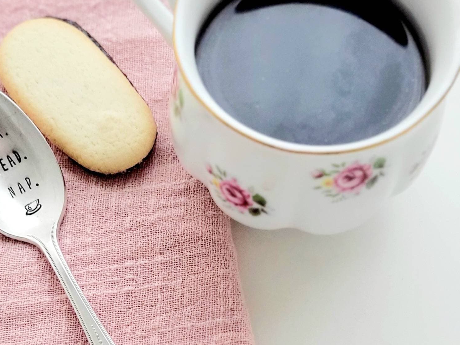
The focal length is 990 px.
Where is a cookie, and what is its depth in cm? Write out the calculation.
Pixel: (76, 94)
Edge pixels: (12, 29), (141, 160)
Span in pixels = √((141 - 12)² + (160 - 29)²) = 184 px
Real span ≈ 5.8 cm
Depth = focal length · real span / span in pixels = 990 · 5.8 / 184 = 31.2 cm
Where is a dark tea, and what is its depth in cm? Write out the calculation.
Pixel: (313, 57)
Edge pixels: (197, 41), (426, 74)
Span in pixels = √((426 - 197)² + (74 - 41)²) = 231 px
Real span ≈ 6.4 cm
Depth = focal length · real span / span in pixels = 990 · 6.4 / 231 = 27.4 cm
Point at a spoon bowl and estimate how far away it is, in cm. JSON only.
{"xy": [5, 162], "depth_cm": 31.0}
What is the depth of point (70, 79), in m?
0.310
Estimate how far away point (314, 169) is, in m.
0.253
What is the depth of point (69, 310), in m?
0.299
